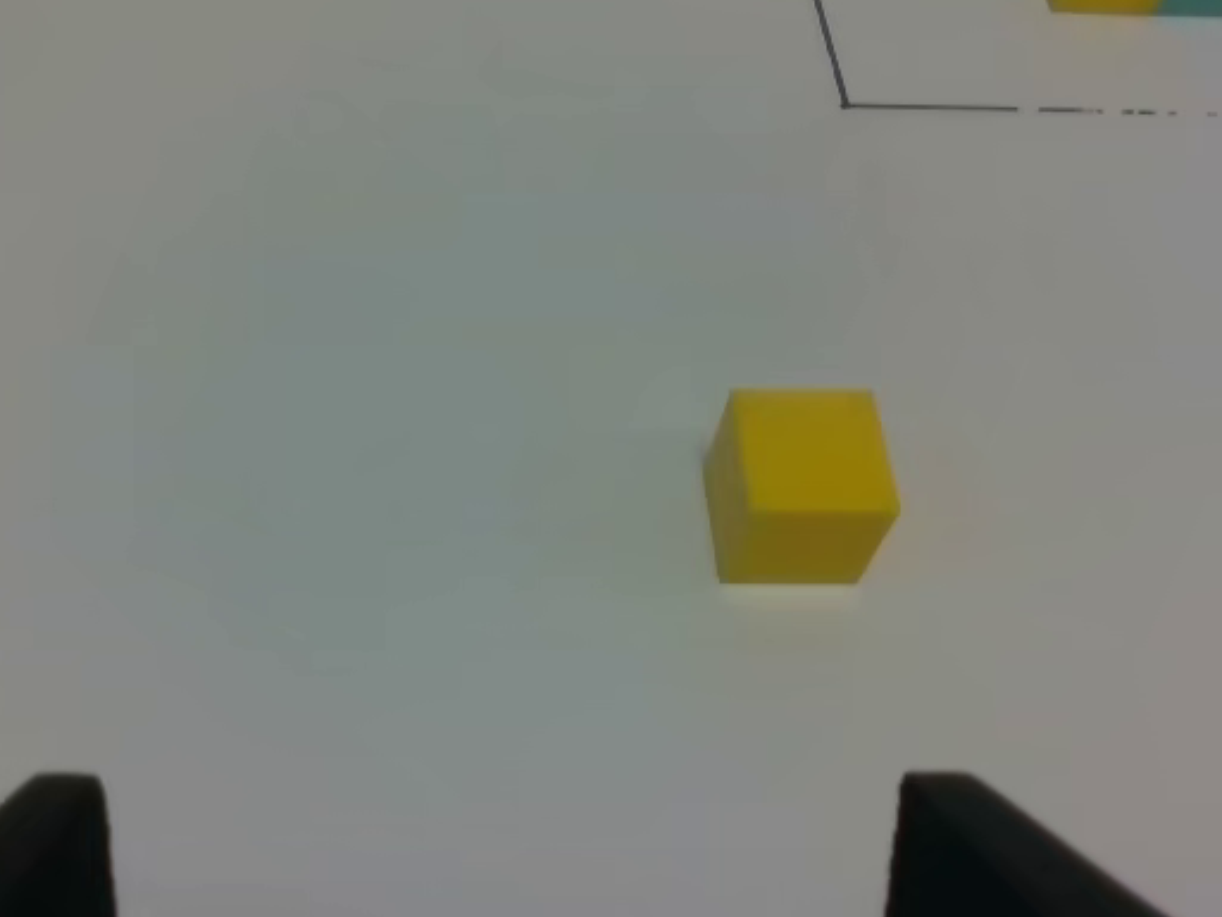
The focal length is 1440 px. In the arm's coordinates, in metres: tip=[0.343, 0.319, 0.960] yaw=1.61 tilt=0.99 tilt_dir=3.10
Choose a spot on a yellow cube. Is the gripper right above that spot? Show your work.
Yellow cube: pixel (801, 484)
Going straight down, the gripper lands: below the image
Error right in the image ≈ 0.102 m
Error up in the image ≈ 0.156 m
Image right, in the arm's axes = (cos(yaw), sin(yaw)) = (cos(1.61), sin(1.61)) = (-0.039, 0.999)
Image up, in the arm's axes = (-sin(yaw), cos(yaw)) = (-0.999, -0.039)
Move = error right × image right + error up × image up = 0.102 × (-0.039, 0.999) + 0.156 × (-0.999, -0.039) = (-0.160, 0.096) m
New position = tip + move = (0.343, 0.319) + (-0.160, 0.096) = (0.183, 0.415) m
Distance to move = √((-0.160)² + 0.096²) = 0.187 m
Lined up (within 0.02 m)? 0.187 ≥ 0.02, so no
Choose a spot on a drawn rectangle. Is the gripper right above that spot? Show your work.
Drawn rectangle: pixel (846, 105)
Going straight down, the gripper lands: below the image
Error right in the image ≈ 0.157 m
Error up in the image ≈ 0.345 m
Image right, in the arm's axes = (cos(yaw), sin(yaw)) = (cos(1.61), sin(1.61)) = (-0.039, 0.999)
Image up, in the arm's axes = (-sin(yaw), cos(yaw)) = (-0.999, -0.039)
Move = error right × image right + error up × image up = 0.157 × (-0.039, 0.999) + 0.345 × (-0.999, -0.039) = (-0.351, 0.143) m
New position = tip + move = (0.343, 0.319) + (-0.351, 0.143) = (-0.008, 0.462) m
Distance to move = √((-0.351)² + 0.143²) = 0.379 m
Lined up (within 0.02 m)? 0.379 ≥ 0.02, so no
